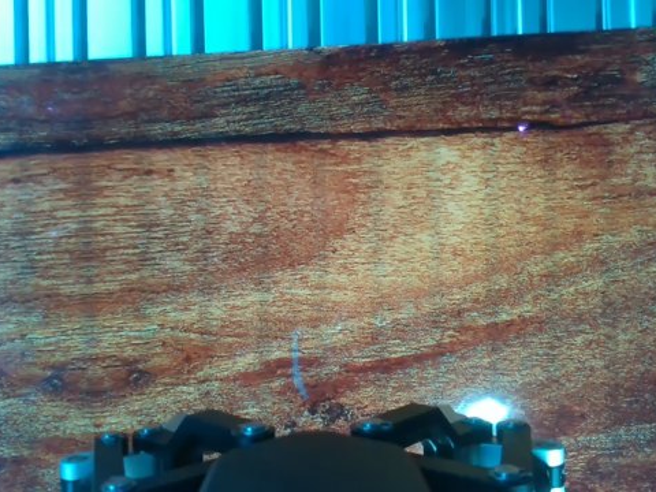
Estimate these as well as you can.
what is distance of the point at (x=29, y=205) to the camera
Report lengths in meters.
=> Around 0.41 m.
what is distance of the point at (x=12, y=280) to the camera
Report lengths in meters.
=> Around 0.41 m.
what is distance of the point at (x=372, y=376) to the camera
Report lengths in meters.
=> Around 0.42 m.
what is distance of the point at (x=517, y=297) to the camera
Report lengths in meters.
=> Around 0.42 m.
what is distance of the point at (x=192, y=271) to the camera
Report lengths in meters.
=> Around 0.42 m.
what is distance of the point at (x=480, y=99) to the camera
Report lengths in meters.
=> Around 0.42 m.
